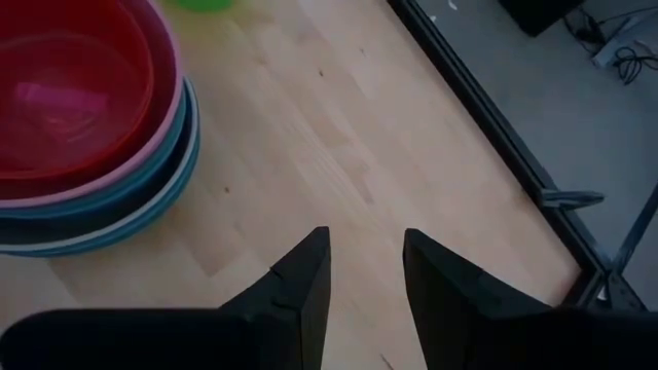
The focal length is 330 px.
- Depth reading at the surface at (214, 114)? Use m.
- Close to 0.338 metres.
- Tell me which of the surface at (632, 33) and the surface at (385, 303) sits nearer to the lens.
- The surface at (385, 303), by the look of it.
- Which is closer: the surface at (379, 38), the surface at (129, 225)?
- The surface at (129, 225), by the look of it.
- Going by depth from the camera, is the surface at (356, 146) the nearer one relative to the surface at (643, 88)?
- yep
